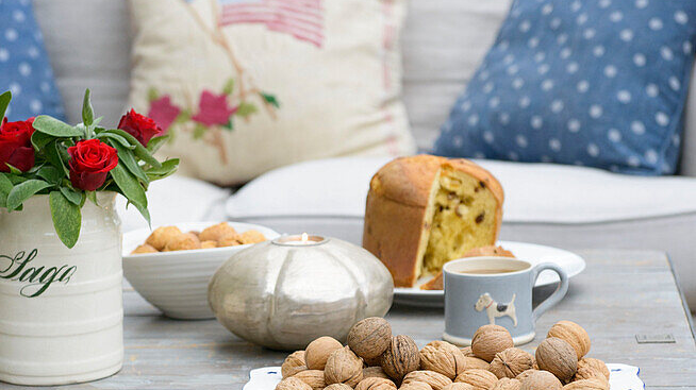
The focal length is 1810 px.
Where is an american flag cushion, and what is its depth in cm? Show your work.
Pixel: (269, 49)
Endpoints: (132, 52), (399, 49)
Apparent size = sqrt((399 - 132)^2 + (52 - 49)^2) = 267 px
Actual size: about 40.0 cm
Distance = focal length * actual size / apparent size = 1810 * 40.0 / 267 = 271.2 cm
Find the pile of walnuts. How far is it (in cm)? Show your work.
Pixel: (443, 376)
Endpoints: (281, 376), (607, 374)
Apparent size = sqrt((607 - 281)^2 + (376 - 374)^2) = 326 px
Actual size: about 24.5 cm
Distance = focal length * actual size / apparent size = 1810 * 24.5 / 326 = 136.0 cm
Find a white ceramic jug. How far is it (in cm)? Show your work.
Pixel: (56, 295)
Endpoints: (47, 200), (52, 383)
Apparent size = sqrt((52 - 47)^2 + (383 - 200)^2) = 183 px
Actual size: about 14.7 cm
Distance = focal length * actual size / apparent size = 1810 * 14.7 / 183 = 145.4 cm
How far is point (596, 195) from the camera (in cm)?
230.6
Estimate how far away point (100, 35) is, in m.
2.889
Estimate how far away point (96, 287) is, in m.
1.465
